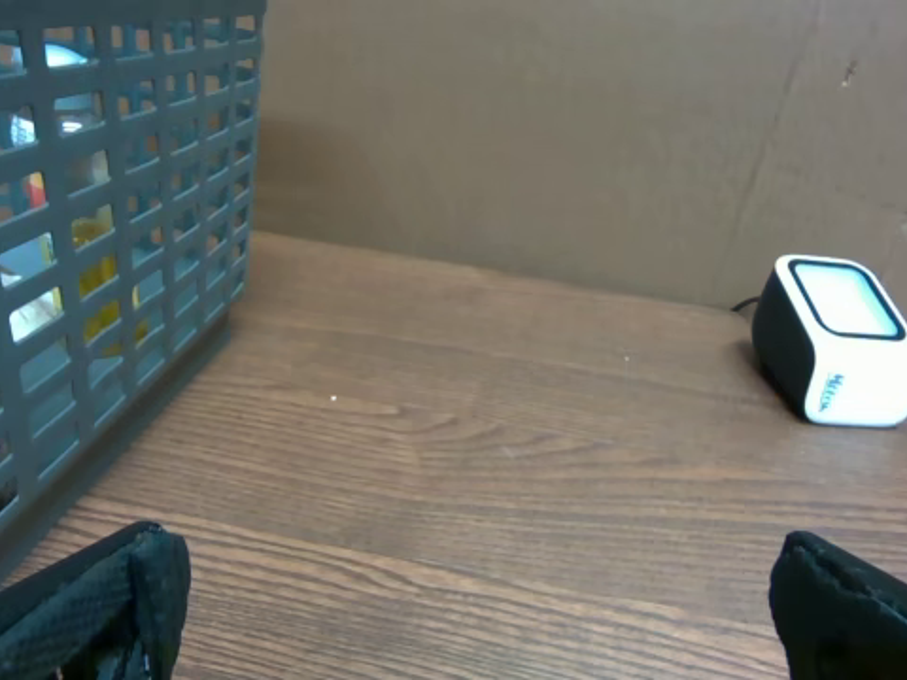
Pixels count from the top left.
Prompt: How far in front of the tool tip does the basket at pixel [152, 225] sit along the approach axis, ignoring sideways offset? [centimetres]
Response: 23.2 centimetres

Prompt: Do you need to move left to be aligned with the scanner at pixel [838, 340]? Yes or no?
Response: no

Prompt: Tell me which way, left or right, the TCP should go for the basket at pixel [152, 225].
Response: left

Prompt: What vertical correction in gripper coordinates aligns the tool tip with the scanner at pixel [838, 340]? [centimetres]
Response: 12.0 centimetres down

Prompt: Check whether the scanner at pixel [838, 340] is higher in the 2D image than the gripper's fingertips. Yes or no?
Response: yes

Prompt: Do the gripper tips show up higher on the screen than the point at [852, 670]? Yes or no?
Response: yes

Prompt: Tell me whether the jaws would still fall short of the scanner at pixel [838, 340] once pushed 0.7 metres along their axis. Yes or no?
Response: no

